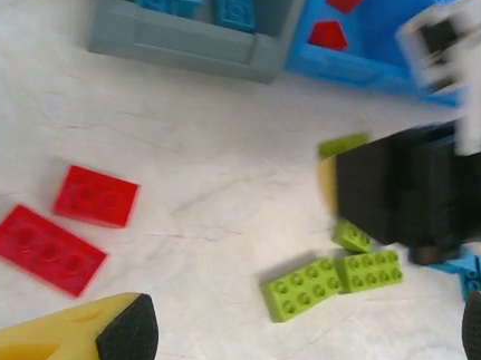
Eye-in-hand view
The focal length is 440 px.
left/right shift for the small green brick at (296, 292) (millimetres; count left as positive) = 8
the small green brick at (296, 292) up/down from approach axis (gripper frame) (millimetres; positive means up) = -185
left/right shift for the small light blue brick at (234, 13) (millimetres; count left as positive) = 65
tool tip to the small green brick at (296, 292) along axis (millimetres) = 197
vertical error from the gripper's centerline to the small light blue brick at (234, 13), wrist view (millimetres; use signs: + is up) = 9
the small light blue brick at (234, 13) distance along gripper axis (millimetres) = 346
